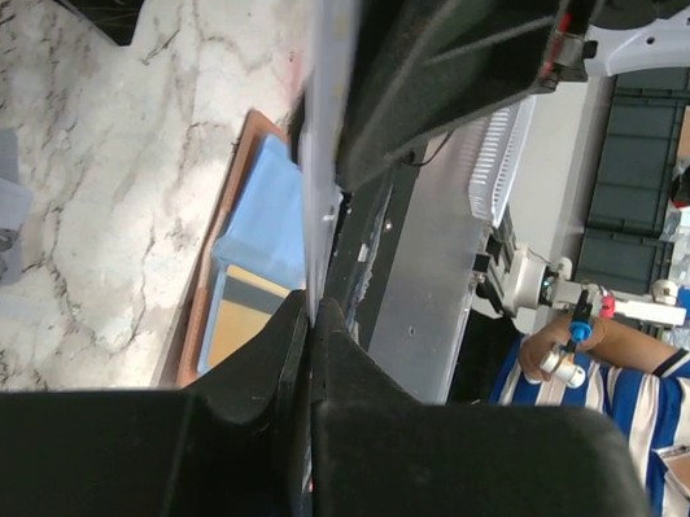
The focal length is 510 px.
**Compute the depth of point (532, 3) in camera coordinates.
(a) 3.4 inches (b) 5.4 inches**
(b)

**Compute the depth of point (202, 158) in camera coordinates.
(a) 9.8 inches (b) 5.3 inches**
(a)

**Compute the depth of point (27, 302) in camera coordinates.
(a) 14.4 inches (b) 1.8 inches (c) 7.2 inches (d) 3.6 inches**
(c)

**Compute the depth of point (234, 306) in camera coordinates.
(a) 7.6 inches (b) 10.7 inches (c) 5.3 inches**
(b)

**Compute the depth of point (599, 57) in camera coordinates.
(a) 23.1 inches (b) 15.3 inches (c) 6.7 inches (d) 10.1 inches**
(b)

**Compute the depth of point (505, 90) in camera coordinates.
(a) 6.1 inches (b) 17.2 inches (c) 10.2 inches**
(a)

